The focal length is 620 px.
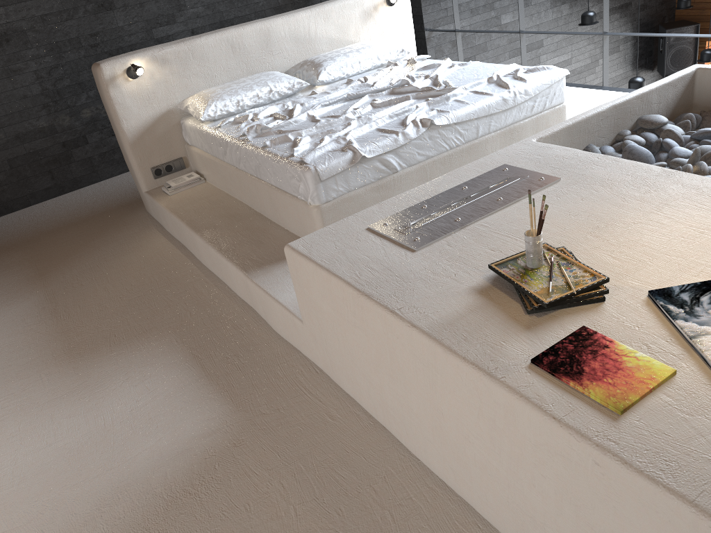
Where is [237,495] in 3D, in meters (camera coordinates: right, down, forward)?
(-0.40, 0.77, 2.06)

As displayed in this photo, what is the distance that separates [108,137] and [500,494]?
16.6 feet

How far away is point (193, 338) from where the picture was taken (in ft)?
9.76

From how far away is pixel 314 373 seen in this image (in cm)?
256

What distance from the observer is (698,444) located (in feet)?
3.88

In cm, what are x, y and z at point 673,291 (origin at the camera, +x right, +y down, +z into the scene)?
(83, 7, 160)

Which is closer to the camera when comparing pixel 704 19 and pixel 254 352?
pixel 254 352

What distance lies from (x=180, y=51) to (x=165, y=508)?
327cm

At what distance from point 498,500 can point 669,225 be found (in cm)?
100

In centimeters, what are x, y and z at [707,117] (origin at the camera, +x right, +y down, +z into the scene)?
(181, -76, 317)

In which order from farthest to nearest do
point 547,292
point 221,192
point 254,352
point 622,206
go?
1. point 221,192
2. point 254,352
3. point 622,206
4. point 547,292

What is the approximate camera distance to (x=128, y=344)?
304 cm

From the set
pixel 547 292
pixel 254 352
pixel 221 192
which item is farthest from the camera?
pixel 221 192

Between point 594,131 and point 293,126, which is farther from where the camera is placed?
point 293,126

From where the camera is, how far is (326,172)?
294 centimetres

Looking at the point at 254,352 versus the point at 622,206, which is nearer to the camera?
the point at 622,206

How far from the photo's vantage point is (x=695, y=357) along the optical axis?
1393 mm

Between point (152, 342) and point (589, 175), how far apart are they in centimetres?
213

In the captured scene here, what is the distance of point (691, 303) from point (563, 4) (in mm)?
7473

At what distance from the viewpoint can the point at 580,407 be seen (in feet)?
4.34

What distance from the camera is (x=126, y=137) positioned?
4275 millimetres

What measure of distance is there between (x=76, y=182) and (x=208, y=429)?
3965 millimetres

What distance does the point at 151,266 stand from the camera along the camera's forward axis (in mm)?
3805
